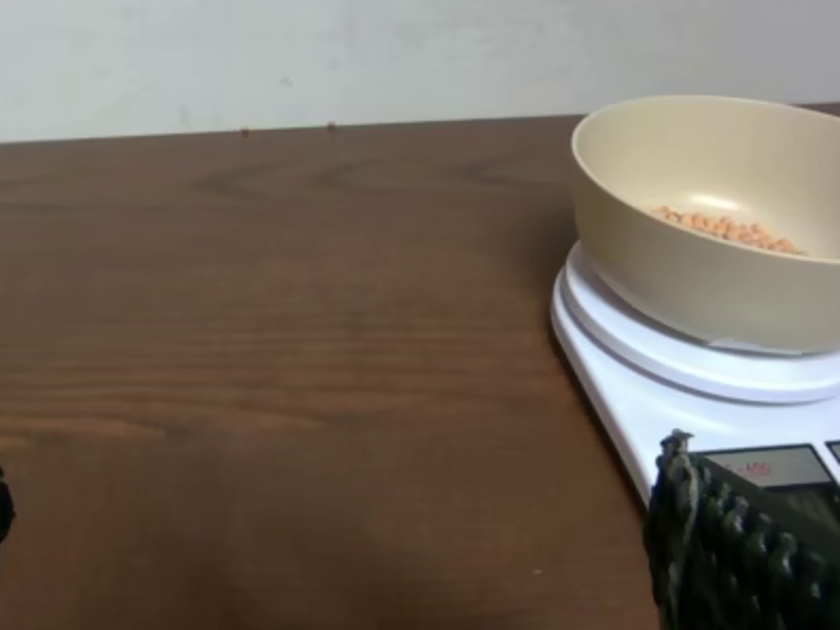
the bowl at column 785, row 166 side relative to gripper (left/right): Right.
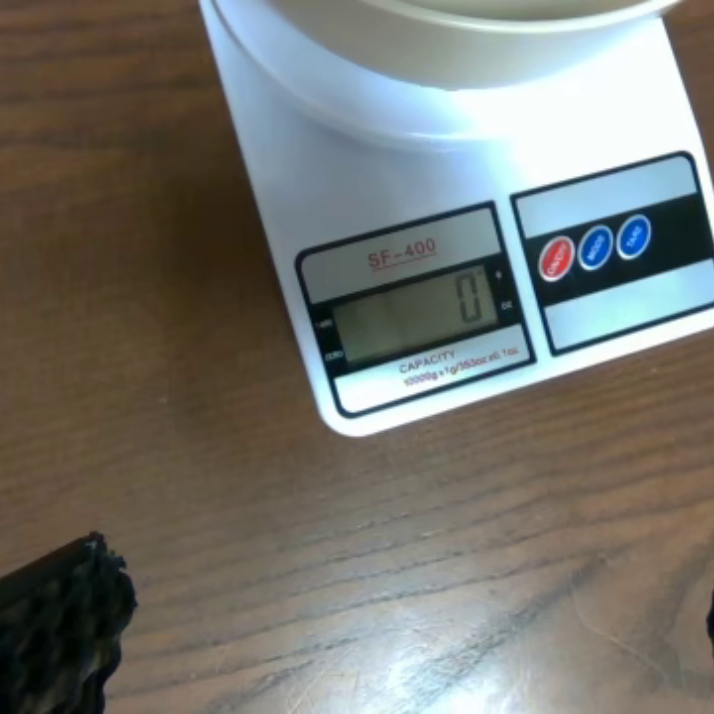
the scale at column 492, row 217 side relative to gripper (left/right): Right.
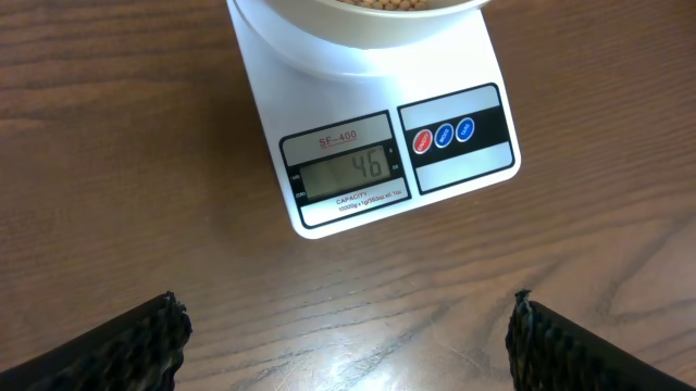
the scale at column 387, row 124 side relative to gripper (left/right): Right.
